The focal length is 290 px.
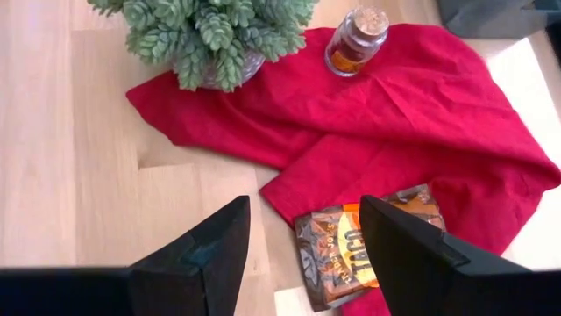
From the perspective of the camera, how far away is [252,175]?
0.808 ft

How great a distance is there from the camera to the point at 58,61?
238 millimetres

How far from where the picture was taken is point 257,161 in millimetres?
242

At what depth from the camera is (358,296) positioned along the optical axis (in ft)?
0.760

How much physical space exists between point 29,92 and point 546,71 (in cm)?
53.5

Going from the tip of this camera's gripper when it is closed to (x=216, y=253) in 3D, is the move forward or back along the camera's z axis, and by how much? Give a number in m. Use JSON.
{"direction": "back", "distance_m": 0.047}

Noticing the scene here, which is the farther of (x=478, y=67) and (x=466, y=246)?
(x=478, y=67)

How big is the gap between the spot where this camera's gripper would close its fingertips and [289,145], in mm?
135

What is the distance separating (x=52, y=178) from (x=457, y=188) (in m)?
0.335

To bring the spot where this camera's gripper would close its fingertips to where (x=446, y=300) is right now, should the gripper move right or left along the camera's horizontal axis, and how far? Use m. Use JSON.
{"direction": "right", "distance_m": 0.025}

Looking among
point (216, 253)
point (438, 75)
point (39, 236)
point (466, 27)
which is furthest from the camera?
point (466, 27)

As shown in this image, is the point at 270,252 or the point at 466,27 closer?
the point at 270,252

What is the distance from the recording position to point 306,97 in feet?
0.804

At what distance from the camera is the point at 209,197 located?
23.6cm

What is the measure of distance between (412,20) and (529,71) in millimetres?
154

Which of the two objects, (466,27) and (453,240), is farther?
(466,27)

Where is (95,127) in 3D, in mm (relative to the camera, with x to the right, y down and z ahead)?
(-152, -26, 232)

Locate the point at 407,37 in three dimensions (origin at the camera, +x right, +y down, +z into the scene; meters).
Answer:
(0.121, -0.115, 0.266)

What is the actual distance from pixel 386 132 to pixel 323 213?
0.084 meters

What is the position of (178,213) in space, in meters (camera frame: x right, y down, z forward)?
(-0.082, 0.044, 0.229)

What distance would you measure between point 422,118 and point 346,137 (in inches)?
2.45

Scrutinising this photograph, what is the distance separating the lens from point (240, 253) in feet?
0.279

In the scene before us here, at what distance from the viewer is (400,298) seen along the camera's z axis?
78 mm

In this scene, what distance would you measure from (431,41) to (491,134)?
10.1 cm

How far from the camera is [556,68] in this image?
338mm

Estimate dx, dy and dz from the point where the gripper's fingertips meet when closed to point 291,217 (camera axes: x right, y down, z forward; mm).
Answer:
(0, 30, 128)

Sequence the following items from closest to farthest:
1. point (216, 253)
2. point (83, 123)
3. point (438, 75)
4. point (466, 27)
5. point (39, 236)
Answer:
1. point (216, 253)
2. point (39, 236)
3. point (83, 123)
4. point (438, 75)
5. point (466, 27)
